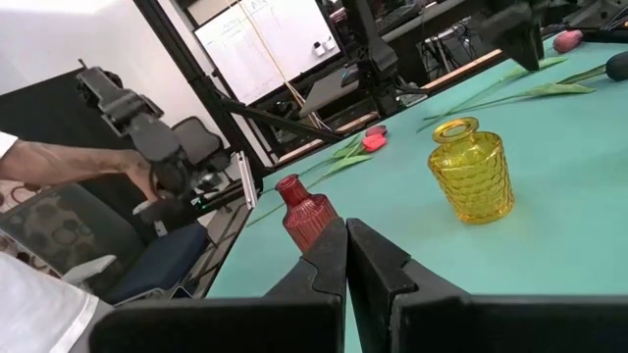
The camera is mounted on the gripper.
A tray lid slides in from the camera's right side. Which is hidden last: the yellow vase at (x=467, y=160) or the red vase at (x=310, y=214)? the red vase
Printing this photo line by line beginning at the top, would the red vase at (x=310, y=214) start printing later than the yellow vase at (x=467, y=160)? yes
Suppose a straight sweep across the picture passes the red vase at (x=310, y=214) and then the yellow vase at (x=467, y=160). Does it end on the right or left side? right
